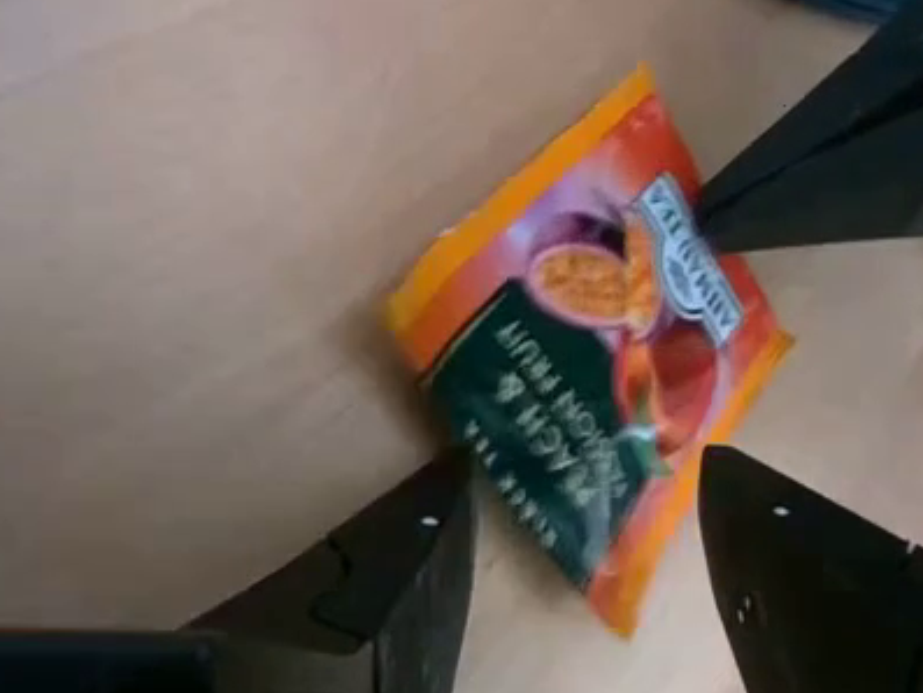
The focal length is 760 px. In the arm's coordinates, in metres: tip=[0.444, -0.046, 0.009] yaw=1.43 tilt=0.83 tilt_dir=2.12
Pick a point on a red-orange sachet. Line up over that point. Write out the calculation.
Red-orange sachet: pixel (591, 338)
Spot straight below the gripper: (545, 478)
Offset right in the picture ~ 0.008 m
Offset up in the picture ~ 0.021 m
Picture right, in the arm's axes = (cos(yaw), sin(yaw)) = (cos(1.43), sin(1.43)) = (0.140, 0.990)
Picture up, in the arm's axes = (-sin(yaw), cos(yaw)) = (-0.990, 0.140)
Move = offset right * picture right + offset up * picture up = 0.008 * (0.140, 0.990) + 0.021 * (-0.990, 0.140) = (-0.020, 0.011) m
Goal = tip + move = (0.444, -0.046) + (-0.020, 0.011) = (0.424, -0.035) m
Length of the move = sqrt((-0.020)**2 + 0.011**2) = 0.023 m
Lined up before moving (within 0.02 m)? 0.023 >= 0.02, so no
